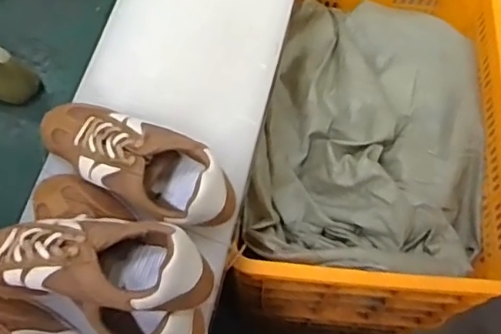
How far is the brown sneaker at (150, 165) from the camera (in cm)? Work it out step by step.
Edge pixels: (40, 133), (236, 200)
Actual span across the line of sight ≈ 23.9 cm
Span in pixels = √((236 - 40)² + (200 - 133)²) = 207 px
Focal length ≈ 570 px
Depth = focal length × actual span / span in pixels = 570 × 23.9 / 207 = 65.8 cm
